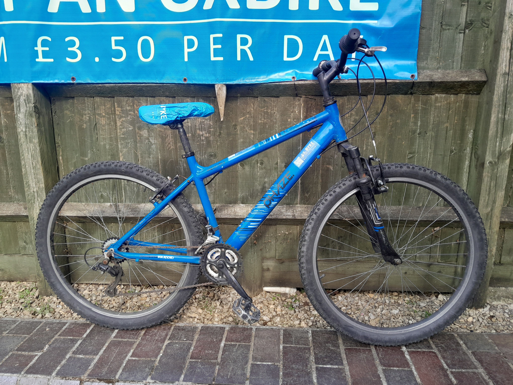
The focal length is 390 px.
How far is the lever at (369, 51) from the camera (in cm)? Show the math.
Opposite edges: (356, 50), (386, 49)
True span ~ 9.1 cm
Span in pixels = sqrt((386 - 356)**2 + (50 - 49)**2) = 30 px
Distance = focal length * true span / span in pixels = 390 * 9.1 / 30 = 118.3 cm
